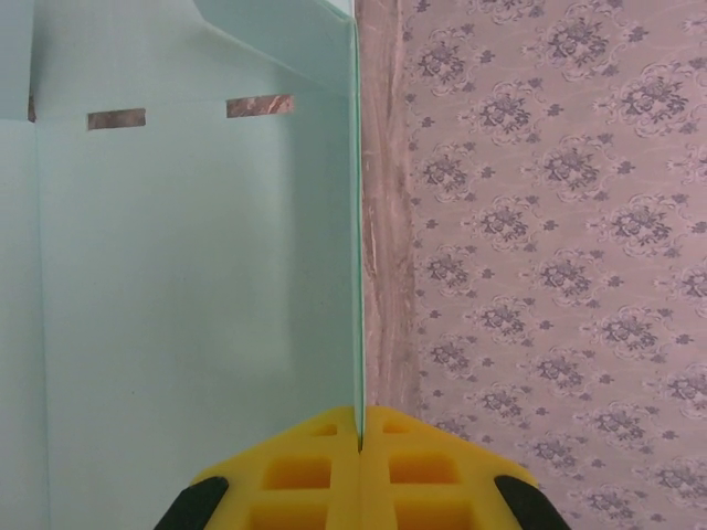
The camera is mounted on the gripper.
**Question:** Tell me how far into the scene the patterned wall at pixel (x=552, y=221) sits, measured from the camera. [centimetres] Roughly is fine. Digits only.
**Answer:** 45

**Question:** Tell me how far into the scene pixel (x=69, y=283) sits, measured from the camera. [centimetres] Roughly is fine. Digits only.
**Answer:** 12

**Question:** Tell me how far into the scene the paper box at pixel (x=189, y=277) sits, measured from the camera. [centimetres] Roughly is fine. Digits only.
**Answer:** 12

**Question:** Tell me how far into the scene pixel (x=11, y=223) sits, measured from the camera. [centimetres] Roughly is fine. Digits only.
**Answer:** 11

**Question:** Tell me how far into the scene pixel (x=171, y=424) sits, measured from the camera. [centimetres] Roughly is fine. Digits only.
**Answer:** 12

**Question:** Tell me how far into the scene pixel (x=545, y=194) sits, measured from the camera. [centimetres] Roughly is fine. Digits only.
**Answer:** 45

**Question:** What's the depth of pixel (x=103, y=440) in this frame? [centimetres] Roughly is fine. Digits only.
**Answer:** 12

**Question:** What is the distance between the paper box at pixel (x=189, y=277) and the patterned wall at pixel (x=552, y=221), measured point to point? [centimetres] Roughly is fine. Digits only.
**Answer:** 42

